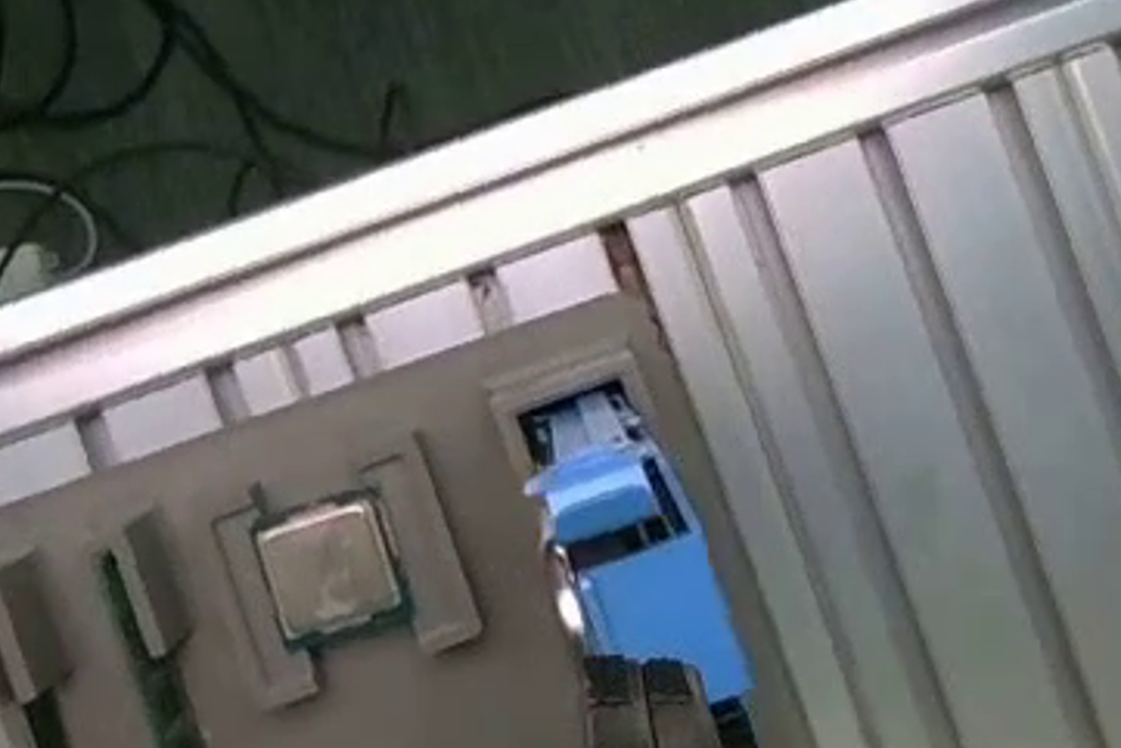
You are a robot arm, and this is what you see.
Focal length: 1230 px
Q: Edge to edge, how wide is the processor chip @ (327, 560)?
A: about 3.4 cm
